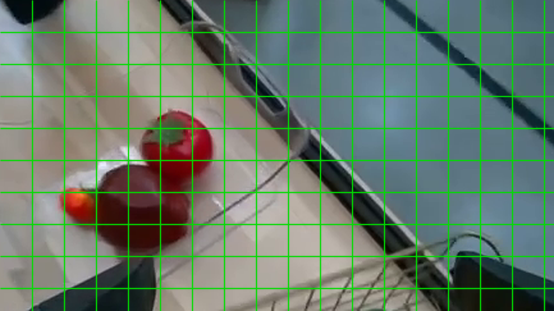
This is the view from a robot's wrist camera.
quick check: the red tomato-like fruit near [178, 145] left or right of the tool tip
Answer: Left.
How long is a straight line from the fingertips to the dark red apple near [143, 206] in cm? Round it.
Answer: 26 cm.
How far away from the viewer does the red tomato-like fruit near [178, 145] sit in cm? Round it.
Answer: 38 cm.
